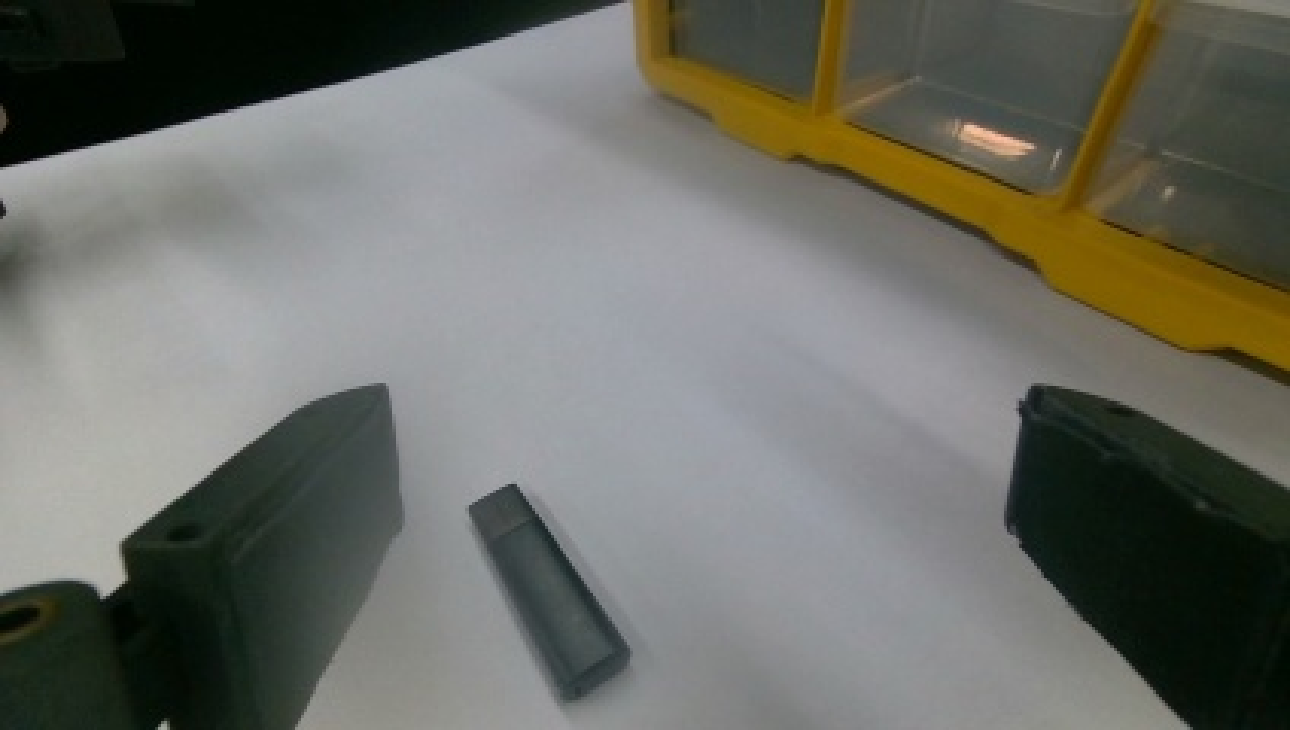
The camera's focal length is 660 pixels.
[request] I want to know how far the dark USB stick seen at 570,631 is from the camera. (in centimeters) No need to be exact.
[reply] 16 cm.
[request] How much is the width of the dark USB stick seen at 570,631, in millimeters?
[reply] 16 mm.
